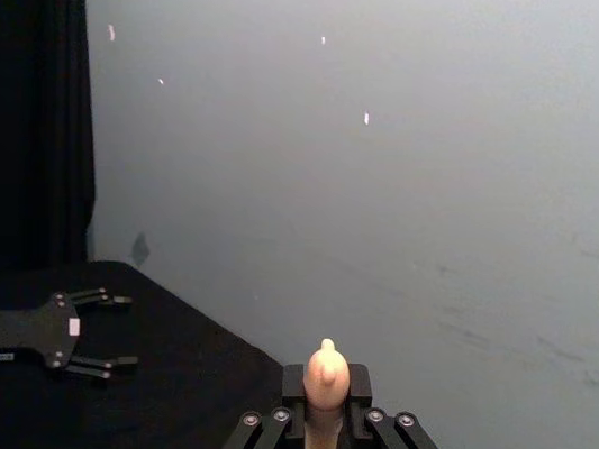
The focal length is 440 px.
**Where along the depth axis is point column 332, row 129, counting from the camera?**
Maybe 53.6 cm.

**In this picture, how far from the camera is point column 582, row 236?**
Point column 582, row 236 sits about 37.1 cm away.

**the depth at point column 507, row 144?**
Somewhere near 40.5 cm.

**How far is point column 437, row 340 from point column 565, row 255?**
15.7 cm or so.

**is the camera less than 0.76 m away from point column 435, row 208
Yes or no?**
Yes.

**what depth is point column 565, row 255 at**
Its depth is about 38.2 cm.

